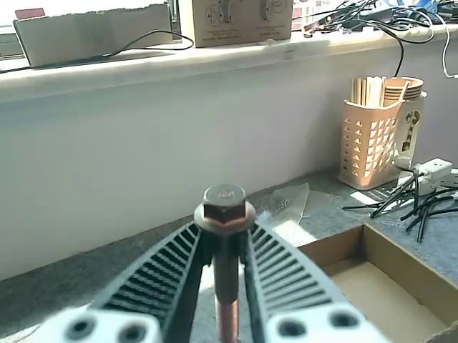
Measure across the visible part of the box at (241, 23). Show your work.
True size ≈ 19.0 cm
Opposite edges: (181, 23), (290, 23)
Size in the image = 290 − 181 = 109 px
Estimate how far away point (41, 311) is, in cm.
39.4
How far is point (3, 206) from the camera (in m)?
0.416
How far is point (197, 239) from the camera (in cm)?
11.7
